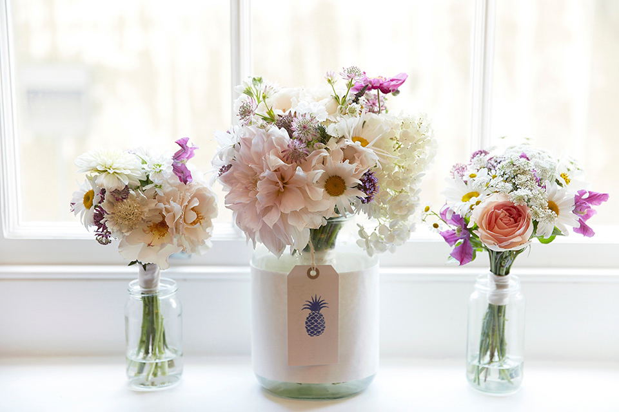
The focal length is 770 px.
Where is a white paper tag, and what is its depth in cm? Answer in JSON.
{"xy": [313, 315], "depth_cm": 91.1}
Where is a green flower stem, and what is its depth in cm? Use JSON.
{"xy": [495, 321], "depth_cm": 94.9}
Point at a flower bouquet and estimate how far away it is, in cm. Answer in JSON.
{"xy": [313, 203], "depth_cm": 81.9}
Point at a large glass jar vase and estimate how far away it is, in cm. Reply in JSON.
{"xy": [349, 317], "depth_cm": 92.9}
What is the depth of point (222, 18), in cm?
109.8
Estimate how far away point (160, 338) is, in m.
0.973
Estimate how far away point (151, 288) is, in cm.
96.3
